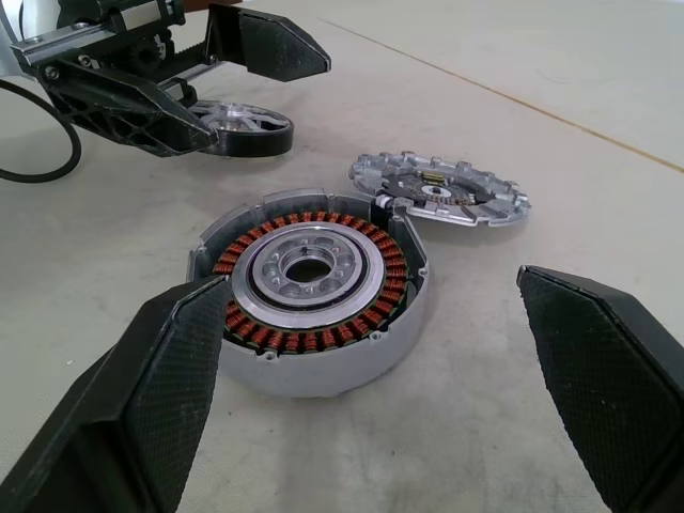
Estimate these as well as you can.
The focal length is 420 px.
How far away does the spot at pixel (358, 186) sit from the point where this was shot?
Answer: ~21.3 centimetres
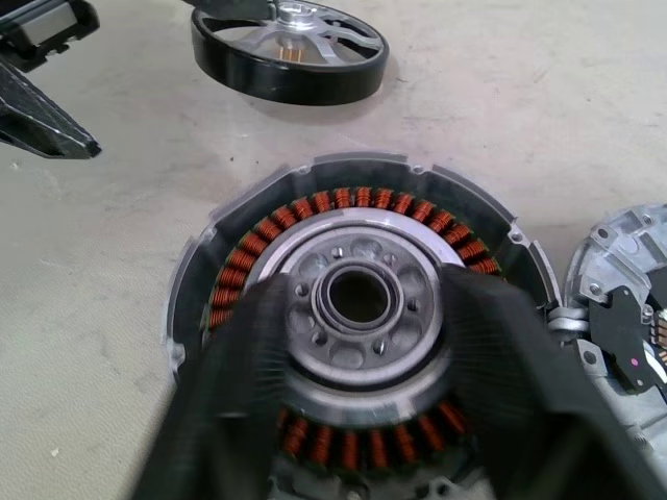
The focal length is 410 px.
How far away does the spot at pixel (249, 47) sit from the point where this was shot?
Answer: ~16.6 centimetres
